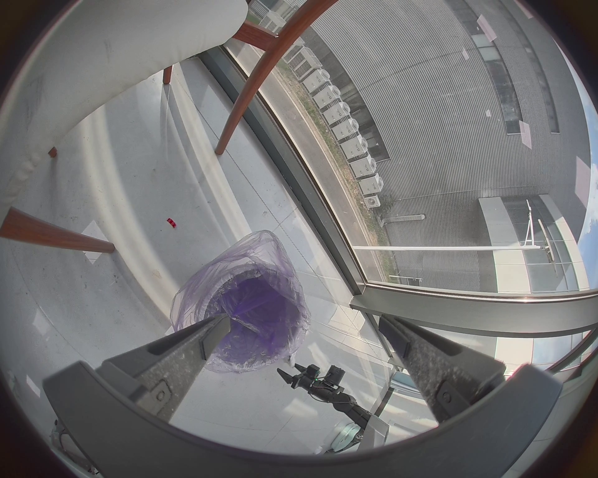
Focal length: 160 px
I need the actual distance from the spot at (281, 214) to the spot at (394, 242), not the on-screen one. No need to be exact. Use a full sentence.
The spot at (394, 242) lies at a distance from the spot at (281, 214) of about 51 centimetres.

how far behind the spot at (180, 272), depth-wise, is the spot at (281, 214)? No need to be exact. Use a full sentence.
The additional distance from the camera to the spot at (281, 214), beyond the spot at (180, 272), is 24 centimetres.

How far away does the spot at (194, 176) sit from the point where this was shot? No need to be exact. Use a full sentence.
The scene depth at the spot at (194, 176) is 42 centimetres.

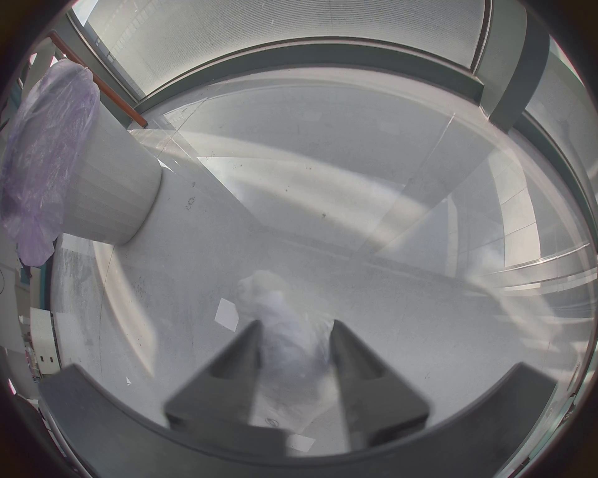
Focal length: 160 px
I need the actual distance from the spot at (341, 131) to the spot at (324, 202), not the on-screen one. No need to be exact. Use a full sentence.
The spot at (324, 202) lies at a distance from the spot at (341, 131) of about 11 centimetres.

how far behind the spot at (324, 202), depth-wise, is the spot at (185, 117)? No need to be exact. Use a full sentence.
The additional distance from the camera to the spot at (185, 117), beyond the spot at (324, 202), is 12 centimetres.

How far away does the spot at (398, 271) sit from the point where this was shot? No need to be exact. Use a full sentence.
The scene depth at the spot at (398, 271) is 13 centimetres.

